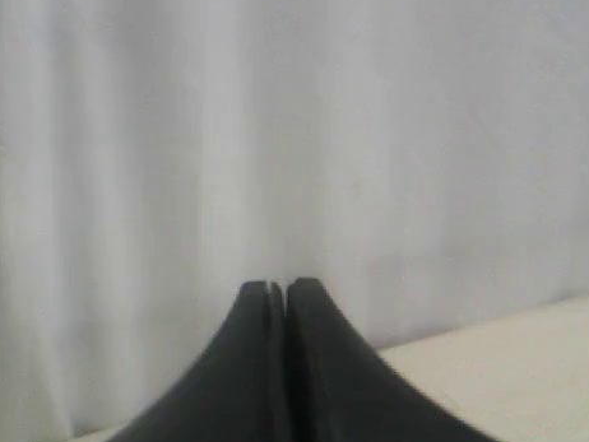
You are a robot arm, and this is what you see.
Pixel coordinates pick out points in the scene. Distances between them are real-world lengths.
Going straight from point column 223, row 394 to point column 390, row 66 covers 61 centimeters.
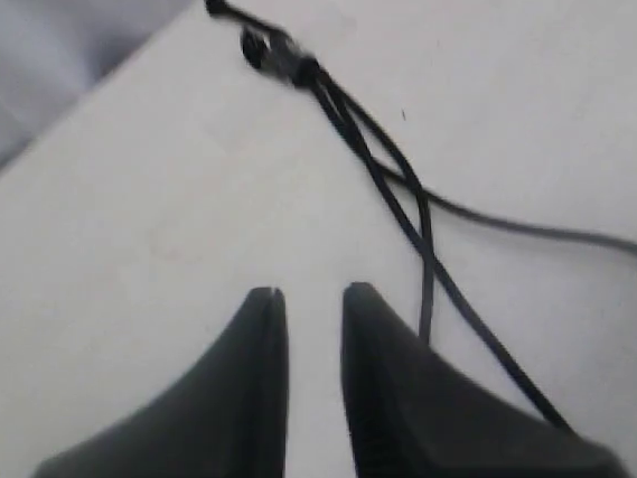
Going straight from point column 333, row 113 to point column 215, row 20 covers 15 centimeters.
